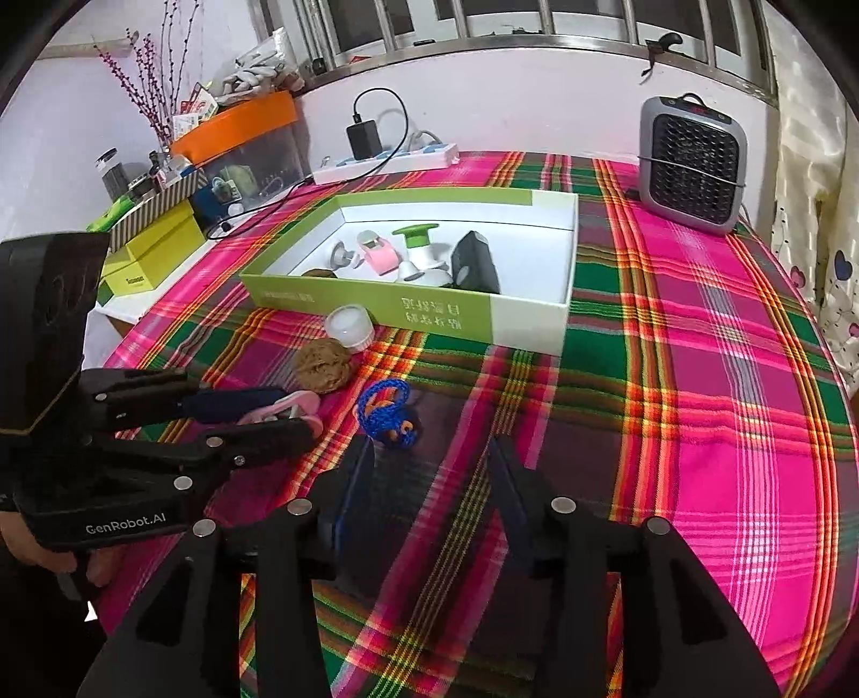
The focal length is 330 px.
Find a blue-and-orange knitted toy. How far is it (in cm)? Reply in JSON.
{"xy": [386, 420], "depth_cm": 14.4}
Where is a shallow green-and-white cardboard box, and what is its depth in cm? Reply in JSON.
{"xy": [529, 228], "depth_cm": 25.7}
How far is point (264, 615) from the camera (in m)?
0.042
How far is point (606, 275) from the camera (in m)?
0.205
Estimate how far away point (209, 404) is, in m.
0.139
